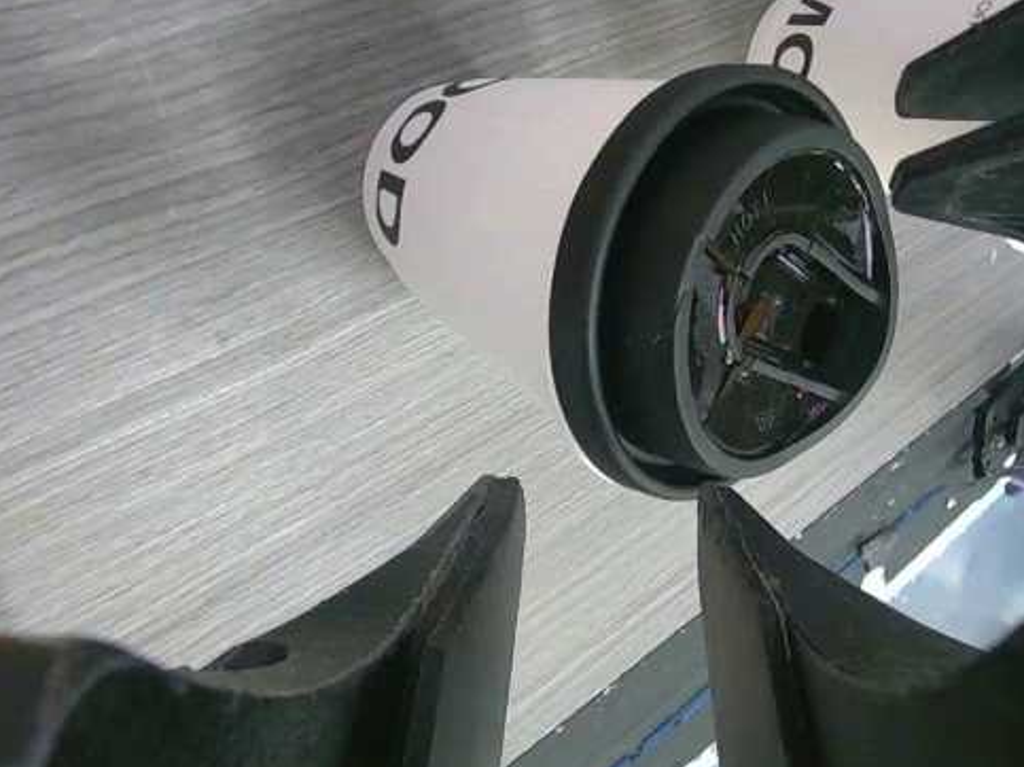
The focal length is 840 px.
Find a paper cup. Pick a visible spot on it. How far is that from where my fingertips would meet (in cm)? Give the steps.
Where the fingertips would meet: pixel (606, 490), depth ≈ 14.9 cm
Paper cup: pixel (668, 255), depth ≈ 13.8 cm
Ahead = object depth - fingertip depth = 13.8 - 14.9 = -1.1 cm
Right of the fingertips ≈ 1.1 cm
Down from the fingertips ≈ -4.0 cm
Distance = √(ahead² + right² + down²) = √((-1.1)² + 1.1² + (-4.0)²) = 4.3 cm
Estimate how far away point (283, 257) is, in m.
0.220
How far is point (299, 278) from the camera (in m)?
0.225
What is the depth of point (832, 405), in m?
0.179
